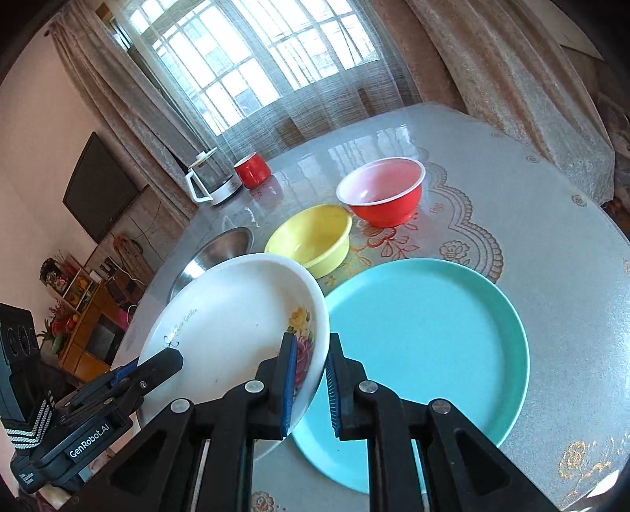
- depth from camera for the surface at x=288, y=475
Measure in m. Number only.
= 0.147
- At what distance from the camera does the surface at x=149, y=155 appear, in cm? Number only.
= 97.2
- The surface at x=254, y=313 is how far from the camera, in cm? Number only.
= 16.3
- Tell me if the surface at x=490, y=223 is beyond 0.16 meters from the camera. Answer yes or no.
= yes
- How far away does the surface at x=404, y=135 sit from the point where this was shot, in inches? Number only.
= 18.1
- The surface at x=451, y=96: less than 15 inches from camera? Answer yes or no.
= no
